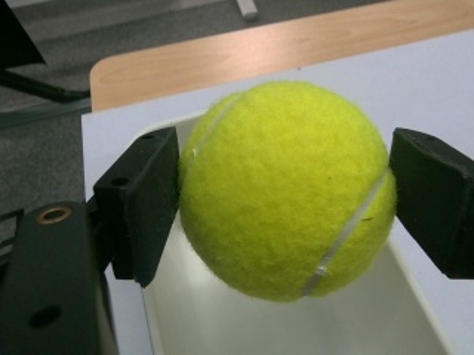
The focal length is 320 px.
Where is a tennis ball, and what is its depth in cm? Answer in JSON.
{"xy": [286, 179], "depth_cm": 8.6}
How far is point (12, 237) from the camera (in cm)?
93.0
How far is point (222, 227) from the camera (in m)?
0.092
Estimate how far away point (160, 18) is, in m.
1.460
